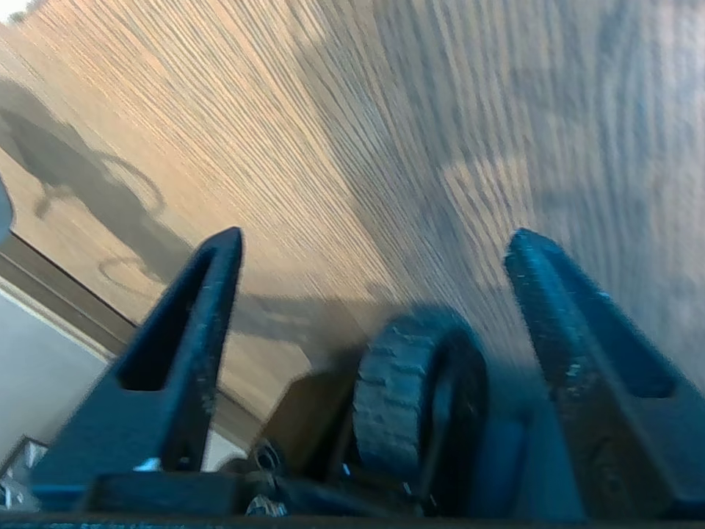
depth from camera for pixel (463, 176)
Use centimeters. around 28.1 cm
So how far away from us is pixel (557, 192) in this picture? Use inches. around 10.4 in
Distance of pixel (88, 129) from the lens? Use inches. around 15.4 in
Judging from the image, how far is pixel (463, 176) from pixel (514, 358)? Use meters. around 0.209 m
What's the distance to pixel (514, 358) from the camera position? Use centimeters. around 42.0 cm
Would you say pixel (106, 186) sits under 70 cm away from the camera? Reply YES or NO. YES
